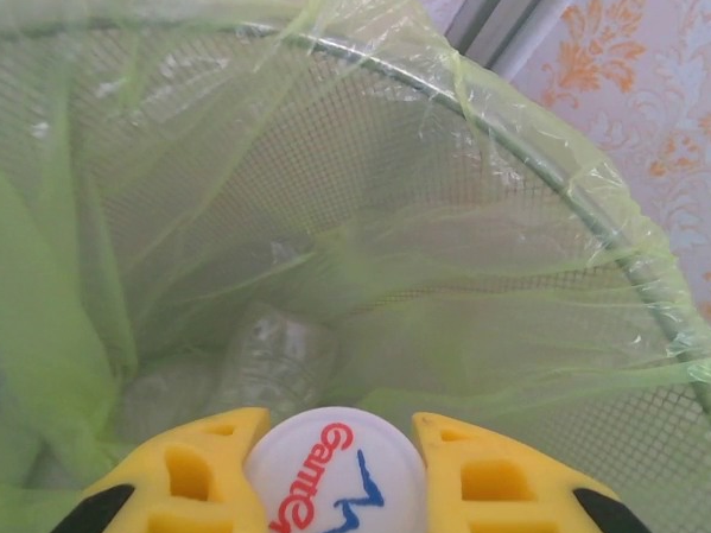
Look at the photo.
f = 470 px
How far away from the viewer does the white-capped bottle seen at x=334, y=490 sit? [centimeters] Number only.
6.4
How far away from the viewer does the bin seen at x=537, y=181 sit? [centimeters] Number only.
17.1
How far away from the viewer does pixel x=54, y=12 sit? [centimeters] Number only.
11.2
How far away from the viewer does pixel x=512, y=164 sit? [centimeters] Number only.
17.2
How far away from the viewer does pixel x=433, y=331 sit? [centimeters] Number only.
23.7
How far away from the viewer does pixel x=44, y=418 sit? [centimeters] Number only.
22.2
